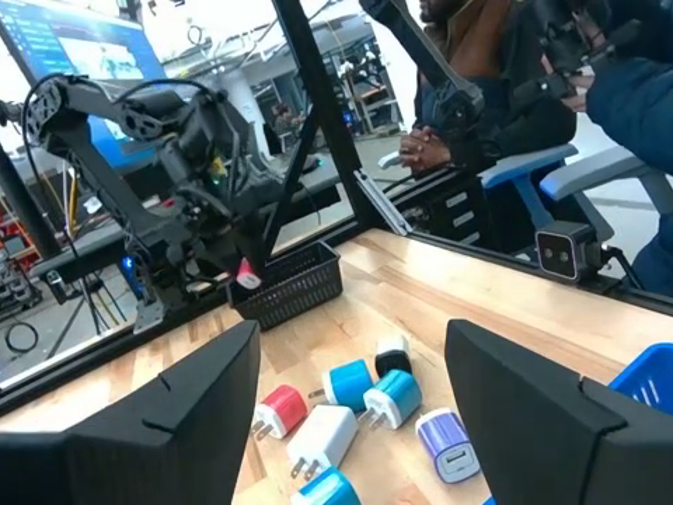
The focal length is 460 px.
Prompt: Would the surface at [209, 253] be farther from the viewpoint than the surface at [250, 418]? (yes/no)
Response: yes

Prompt: Of the two, the surface at [246, 396] and the black tray at [299, 281], which is closest to the camera? Tell me briefly.
Response: That's the surface at [246, 396].

Prompt: Seen from the camera, which is farther off, the surface at [396, 268] or the surface at [271, 80]? Tell me briefly.
Response: Looks like the surface at [271, 80].

Prompt: Camera-to-surface at [164, 38] range? Tell me briefly.
Response: 3.692 m.

Prompt: Tell me the distance from the viewpoint to the surface at [382, 190]. Tell me briefly.
Response: Somewhere near 0.804 m.

